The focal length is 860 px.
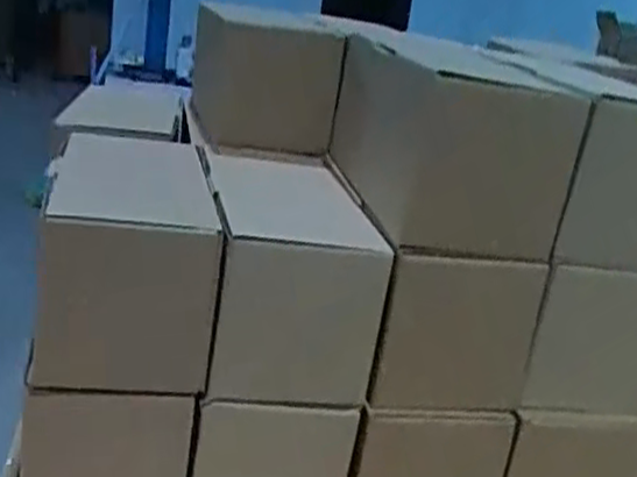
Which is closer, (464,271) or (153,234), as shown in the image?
(153,234)

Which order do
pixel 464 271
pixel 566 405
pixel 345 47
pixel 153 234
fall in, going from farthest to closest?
pixel 345 47, pixel 566 405, pixel 464 271, pixel 153 234

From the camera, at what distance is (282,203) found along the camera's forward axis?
2.120ft

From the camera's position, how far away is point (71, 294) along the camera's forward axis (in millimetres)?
492

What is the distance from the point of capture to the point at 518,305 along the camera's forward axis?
1.610 ft

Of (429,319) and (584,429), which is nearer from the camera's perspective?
(429,319)

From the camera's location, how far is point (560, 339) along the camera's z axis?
502mm

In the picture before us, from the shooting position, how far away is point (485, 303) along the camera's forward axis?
0.483 m

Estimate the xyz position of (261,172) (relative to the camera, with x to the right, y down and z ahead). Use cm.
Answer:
(-4.1, -4.8, 61.9)

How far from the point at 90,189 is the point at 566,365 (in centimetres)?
54.8

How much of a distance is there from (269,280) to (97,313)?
121 millimetres

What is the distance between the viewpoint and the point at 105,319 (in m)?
0.519

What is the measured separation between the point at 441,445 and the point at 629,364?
0.123 meters

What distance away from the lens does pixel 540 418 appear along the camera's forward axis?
0.521 meters

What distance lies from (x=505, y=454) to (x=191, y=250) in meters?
0.235

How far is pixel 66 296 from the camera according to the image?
0.493 metres

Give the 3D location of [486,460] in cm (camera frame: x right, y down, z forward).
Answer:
(10.2, 13.5, 52.2)

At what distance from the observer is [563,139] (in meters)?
0.466

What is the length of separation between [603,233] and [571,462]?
0.480 feet

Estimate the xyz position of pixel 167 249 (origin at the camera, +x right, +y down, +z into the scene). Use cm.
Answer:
(-7.8, 0.6, 43.8)

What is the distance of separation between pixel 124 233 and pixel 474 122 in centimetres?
19.3

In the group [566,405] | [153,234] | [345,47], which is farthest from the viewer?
[345,47]

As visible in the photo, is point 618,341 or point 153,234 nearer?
point 153,234
